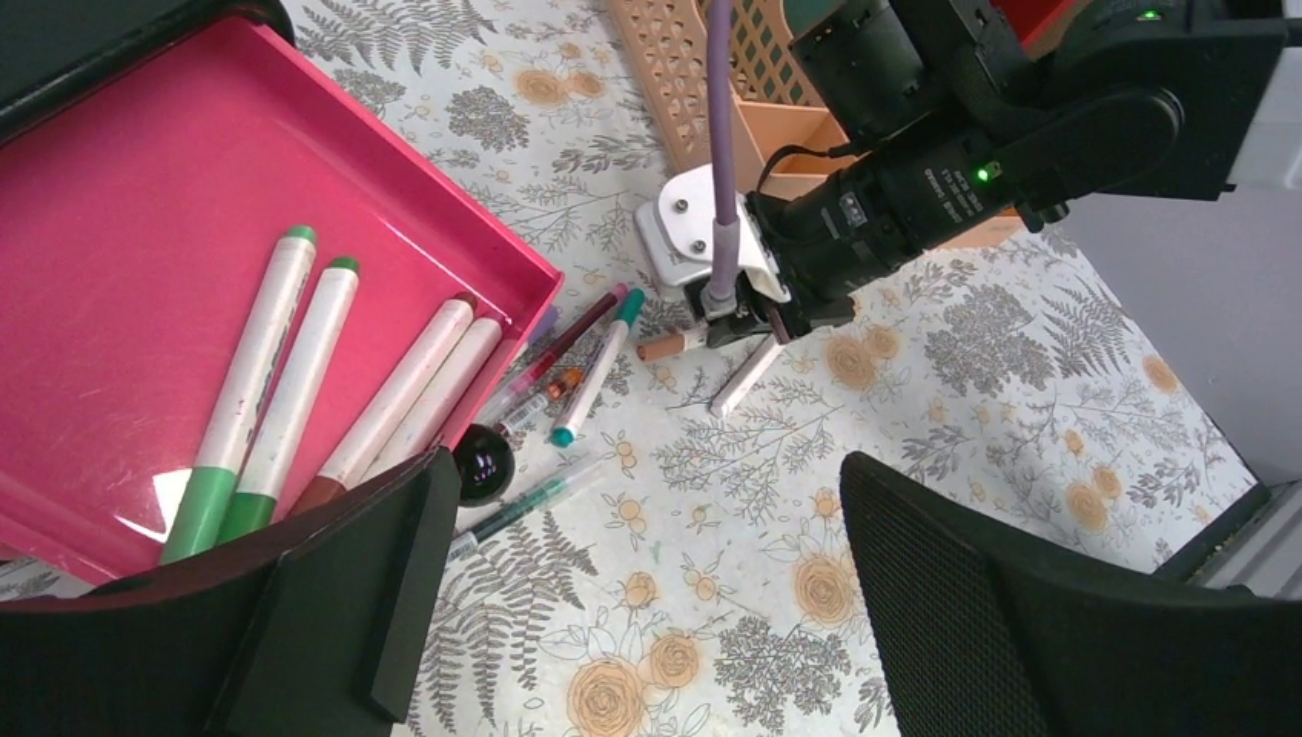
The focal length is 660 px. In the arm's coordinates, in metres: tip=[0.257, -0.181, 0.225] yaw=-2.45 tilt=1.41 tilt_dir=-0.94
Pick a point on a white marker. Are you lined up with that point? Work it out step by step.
White marker: pixel (571, 418)
Spot straight below the gripper: (495, 619)
Error right in the image ≈ 0.028 m
Error up in the image ≈ 0.109 m
Image right, in the arm's axes = (cos(yaw), sin(yaw)) = (cos(-2.45), sin(-2.45)) = (-0.770, -0.638)
Image up, in the arm's axes = (-sin(yaw), cos(yaw)) = (0.638, -0.770)
Move = error right * image right + error up * image up = 0.028 * (-0.770, -0.638) + 0.109 * (0.638, -0.770) = (0.048, -0.102) m
Target = tip + move = (0.257, -0.181) + (0.048, -0.102) = (0.305, -0.283) m
Length of the move = sqrt(0.048^2 + (-0.102)^2) = 0.113 m
Lined up (within 0.02 m)? 0.113 >= 0.02, so no
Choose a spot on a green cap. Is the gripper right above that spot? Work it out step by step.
Green cap: pixel (630, 307)
Spot straight below the gripper: (495, 619)
Error right in the image ≈ 0.061 m
Error up in the image ≈ 0.194 m
Image right, in the arm's axes = (cos(yaw), sin(yaw)) = (cos(-2.45), sin(-2.45)) = (-0.770, -0.638)
Image up, in the arm's axes = (-sin(yaw), cos(yaw)) = (0.638, -0.770)
Move = error right * image right + error up * image up = 0.061 * (-0.770, -0.638) + 0.194 * (0.638, -0.770) = (0.077, -0.188) m
Target = tip + move = (0.257, -0.181) + (0.077, -0.188) = (0.334, -0.369) m
Length of the move = sqrt(0.077^2 + (-0.188)^2) = 0.203 m
Lined up (within 0.02 m)? 0.203 >= 0.02, so no
